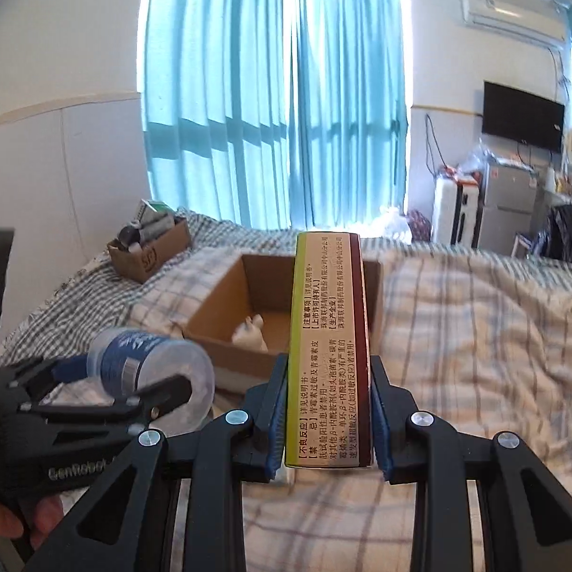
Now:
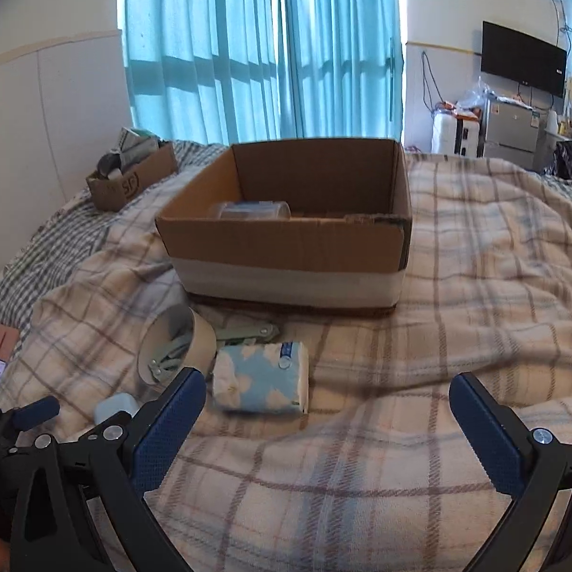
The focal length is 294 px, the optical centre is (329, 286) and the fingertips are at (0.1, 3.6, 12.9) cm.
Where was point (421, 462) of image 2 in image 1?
[360, 522]
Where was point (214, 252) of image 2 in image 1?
[230, 367]
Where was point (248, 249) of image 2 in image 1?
[256, 369]
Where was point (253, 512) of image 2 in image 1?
[253, 542]
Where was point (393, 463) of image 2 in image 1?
[343, 521]
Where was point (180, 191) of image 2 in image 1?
[200, 302]
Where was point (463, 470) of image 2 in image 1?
[385, 529]
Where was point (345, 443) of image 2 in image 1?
[314, 505]
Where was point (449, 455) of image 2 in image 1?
[379, 519]
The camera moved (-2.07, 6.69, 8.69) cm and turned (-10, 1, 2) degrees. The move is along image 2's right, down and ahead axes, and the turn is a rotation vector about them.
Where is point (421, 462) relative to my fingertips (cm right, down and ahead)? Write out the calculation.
Match in image 1: (360, 522)
Lens distortion: significant, but it mostly cancels in the depth
With the camera's turn undone = (360, 522) rotated by (10, -1, -2) degrees = (358, 446)
Disparity in x = 358 - 421 = -63 px
Pixels from centre = 358 - 329 = 29 px
Depth = (focal length * move right - pixels from centre * move ahead) / disparity = (294 * (-2.07) - 29 * 8.69) / (-63) = (-608.58 - 252.01) / (-63) = -860.59 / (-63) = 13.7 cm
Right of the camera ≈ 5.2 cm
Down from the camera ≈ 9.8 cm
Offset = (right, down, depth) - fingertips = (5.2, 9.8, 13.7) - (0.1, 3.6, 12.9) = (5.1, 6.2, 0.8) cm
Would the fingertips close on that exact spot? no
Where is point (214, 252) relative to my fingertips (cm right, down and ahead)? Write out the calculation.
Match in image 1: (230, 367)
Lens distortion: too large to triangulate
Estimated depth ≈ 23.2 cm
Right of the camera ≈ -9.6 cm
Down from the camera ≈ -2.8 cm
Offset = (right, down, depth) - fingertips = (-9.6, -2.8, 23.2) - (0.1, 3.6, 12.9) = (-9.7, -6.4, 10.3) cm
Would the fingertips close on that exact spot? no
